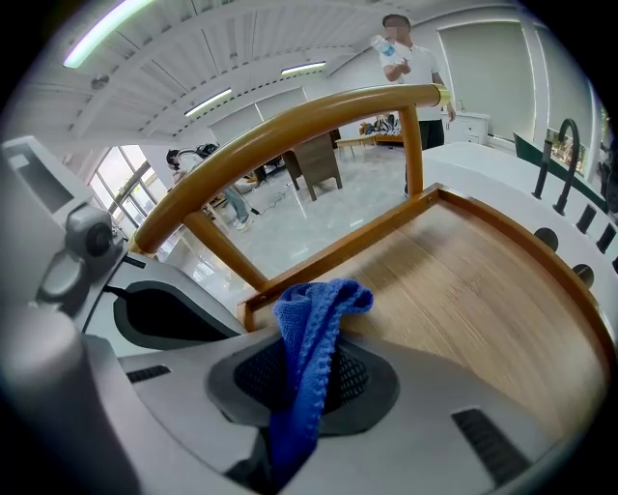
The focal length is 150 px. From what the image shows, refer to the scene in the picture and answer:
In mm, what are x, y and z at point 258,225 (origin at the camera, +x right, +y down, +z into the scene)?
(-650, -421, 1946)

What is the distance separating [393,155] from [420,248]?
3263 mm

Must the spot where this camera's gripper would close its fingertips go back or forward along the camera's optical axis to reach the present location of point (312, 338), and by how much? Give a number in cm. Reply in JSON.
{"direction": "back", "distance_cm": 3.3}

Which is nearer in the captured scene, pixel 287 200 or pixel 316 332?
pixel 316 332

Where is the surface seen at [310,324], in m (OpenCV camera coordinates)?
(0.003, 0.039, 0.080)

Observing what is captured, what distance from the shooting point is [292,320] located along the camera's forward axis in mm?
85

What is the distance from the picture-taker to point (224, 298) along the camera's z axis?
1.252m

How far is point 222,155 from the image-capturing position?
8.3 cm

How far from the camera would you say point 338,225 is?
1.320m

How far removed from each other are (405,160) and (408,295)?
2938 mm

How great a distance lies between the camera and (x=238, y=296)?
1191 mm

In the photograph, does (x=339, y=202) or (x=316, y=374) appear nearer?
(x=316, y=374)

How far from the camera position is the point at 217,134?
3.392m

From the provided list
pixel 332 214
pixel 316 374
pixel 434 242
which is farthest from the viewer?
pixel 332 214

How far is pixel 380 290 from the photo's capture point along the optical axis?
0.115 metres

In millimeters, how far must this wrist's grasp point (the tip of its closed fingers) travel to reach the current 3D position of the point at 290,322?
26

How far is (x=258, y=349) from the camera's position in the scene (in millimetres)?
67

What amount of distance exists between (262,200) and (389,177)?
2.215 metres

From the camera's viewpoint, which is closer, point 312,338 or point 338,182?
point 312,338

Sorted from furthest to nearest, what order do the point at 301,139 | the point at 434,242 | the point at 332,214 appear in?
1. the point at 332,214
2. the point at 434,242
3. the point at 301,139

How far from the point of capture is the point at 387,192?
4.655 ft

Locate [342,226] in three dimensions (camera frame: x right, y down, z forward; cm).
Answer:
(33.0, -26.7, 128.6)

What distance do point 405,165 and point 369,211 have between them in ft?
4.573

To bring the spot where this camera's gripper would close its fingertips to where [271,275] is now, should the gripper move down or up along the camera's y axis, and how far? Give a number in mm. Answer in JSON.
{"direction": "down", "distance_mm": 101}

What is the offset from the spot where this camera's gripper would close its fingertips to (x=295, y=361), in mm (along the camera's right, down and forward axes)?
(2, 7, -33)

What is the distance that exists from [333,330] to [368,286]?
0.064 metres

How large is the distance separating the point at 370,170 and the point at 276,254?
6.426 ft
